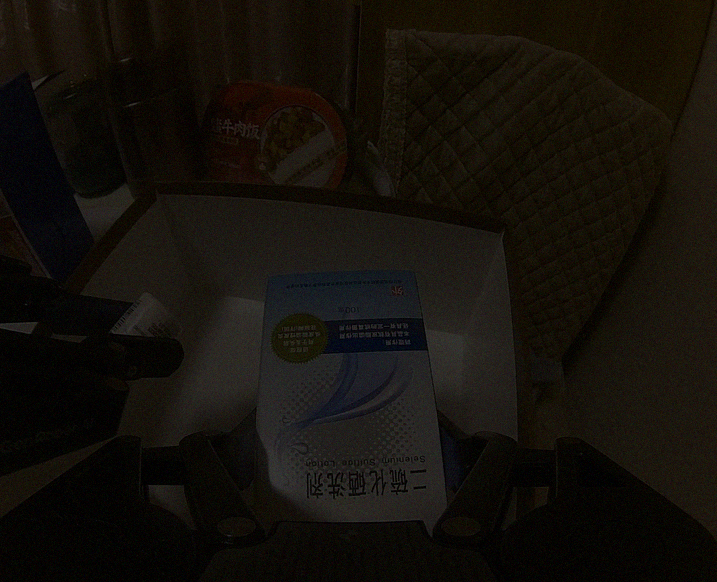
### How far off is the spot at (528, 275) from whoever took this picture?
549 mm

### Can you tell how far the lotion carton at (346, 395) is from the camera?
116 mm

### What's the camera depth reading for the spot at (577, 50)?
366 mm

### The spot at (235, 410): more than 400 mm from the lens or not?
No

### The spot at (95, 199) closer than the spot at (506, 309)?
No

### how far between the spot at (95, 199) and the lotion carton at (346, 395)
504 mm

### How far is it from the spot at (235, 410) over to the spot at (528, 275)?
470 mm

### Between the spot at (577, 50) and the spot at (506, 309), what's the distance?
424 mm

